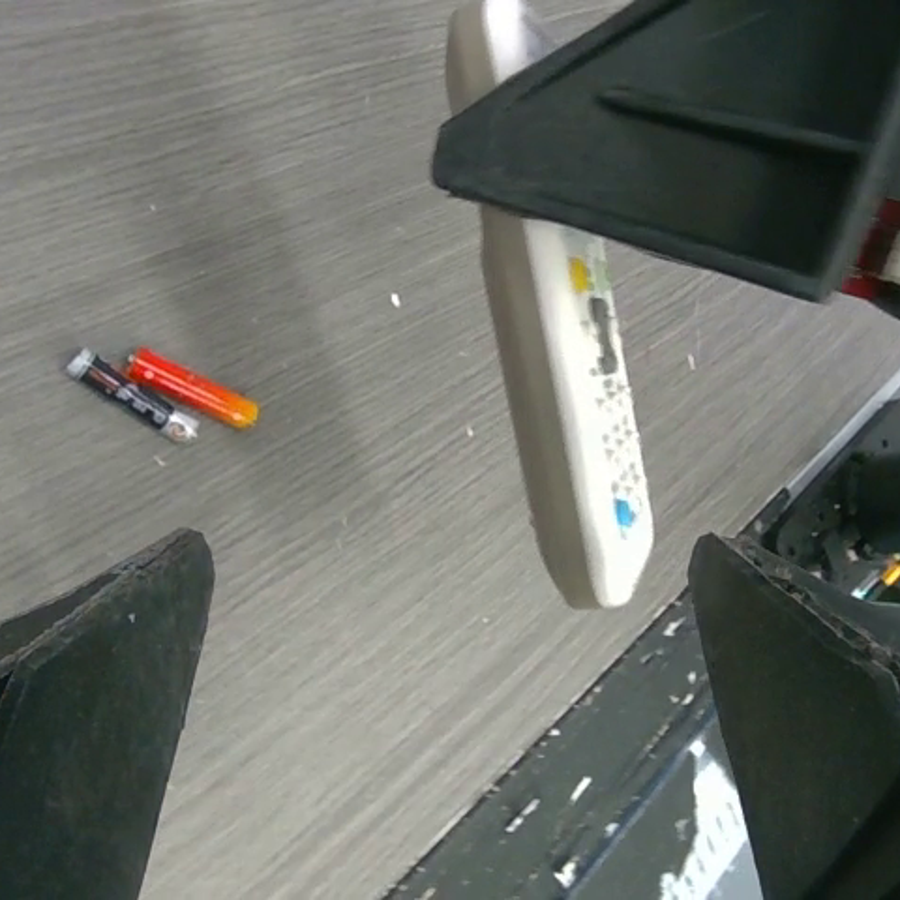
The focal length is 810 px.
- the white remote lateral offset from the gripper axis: Right: 15 mm
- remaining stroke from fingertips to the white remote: 46 mm
